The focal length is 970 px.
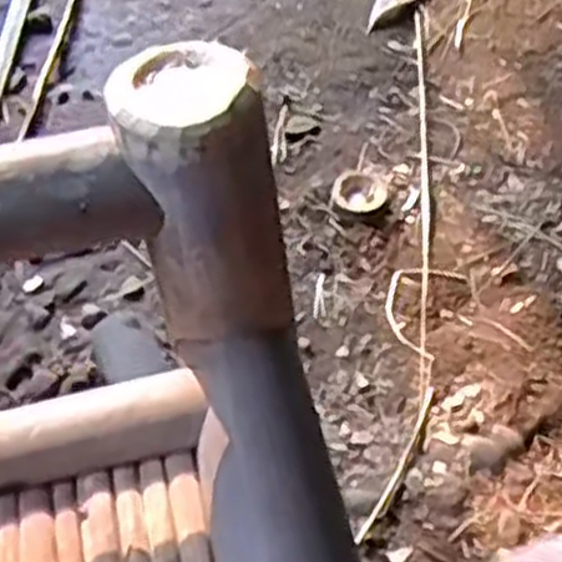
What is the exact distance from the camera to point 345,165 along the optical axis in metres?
1.165

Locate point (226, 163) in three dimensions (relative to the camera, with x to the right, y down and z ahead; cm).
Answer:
(-2.6, -5.7, 47.6)

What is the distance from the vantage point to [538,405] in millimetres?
909

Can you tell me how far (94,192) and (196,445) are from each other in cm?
15.4

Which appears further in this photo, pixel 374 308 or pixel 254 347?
pixel 374 308

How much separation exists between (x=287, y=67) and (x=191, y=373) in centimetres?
78.3

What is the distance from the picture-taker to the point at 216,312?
54.3cm

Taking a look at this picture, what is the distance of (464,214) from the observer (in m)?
1.082

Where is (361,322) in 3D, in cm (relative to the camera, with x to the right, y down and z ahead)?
(8.4, 4.3, 99.6)

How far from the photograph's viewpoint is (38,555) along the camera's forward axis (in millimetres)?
515

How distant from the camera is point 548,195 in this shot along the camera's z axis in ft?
3.560

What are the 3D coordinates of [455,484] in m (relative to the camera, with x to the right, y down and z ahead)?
(0.155, 0.181, 0.849)

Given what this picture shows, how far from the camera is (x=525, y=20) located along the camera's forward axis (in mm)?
1278

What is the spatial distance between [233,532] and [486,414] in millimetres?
450

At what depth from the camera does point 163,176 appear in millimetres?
478

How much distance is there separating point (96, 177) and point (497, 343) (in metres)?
0.569

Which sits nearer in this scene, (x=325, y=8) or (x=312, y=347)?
(x=312, y=347)

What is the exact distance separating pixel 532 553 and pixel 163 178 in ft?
0.818

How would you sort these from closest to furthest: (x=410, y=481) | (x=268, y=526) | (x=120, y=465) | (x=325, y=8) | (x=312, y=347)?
(x=268, y=526)
(x=120, y=465)
(x=410, y=481)
(x=312, y=347)
(x=325, y=8)

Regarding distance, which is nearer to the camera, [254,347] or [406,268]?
[254,347]

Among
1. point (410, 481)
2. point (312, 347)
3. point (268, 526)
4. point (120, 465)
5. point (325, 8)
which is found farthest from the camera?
point (325, 8)

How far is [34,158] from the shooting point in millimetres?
492

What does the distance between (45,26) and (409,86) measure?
0.502 metres
